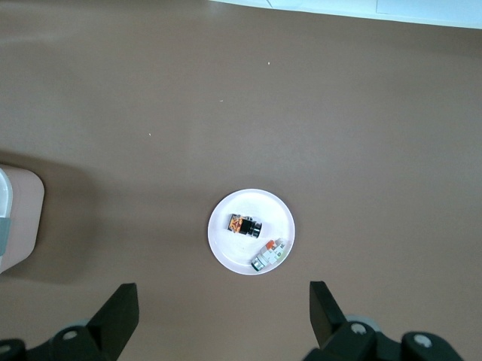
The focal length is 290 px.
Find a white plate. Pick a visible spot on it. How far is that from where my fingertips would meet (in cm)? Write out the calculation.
Where the fingertips would meet: pixel (223, 287), depth ≈ 16.4 cm
White plate: pixel (235, 250), depth ≈ 63.1 cm
Forward = object depth - fingertip depth = 63.1 - 16.4 = 46.7 cm
Right of the fingertips ≈ -0.5 cm
Down from the fingertips ≈ 8.8 cm
Distance = sqrt(forward^2 + right^2 + down^2) = sqrt(46.7^2 + (-0.5)^2 + 8.8^2) = 47.5 cm
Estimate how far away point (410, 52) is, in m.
0.631
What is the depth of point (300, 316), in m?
0.646
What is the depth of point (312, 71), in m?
0.625
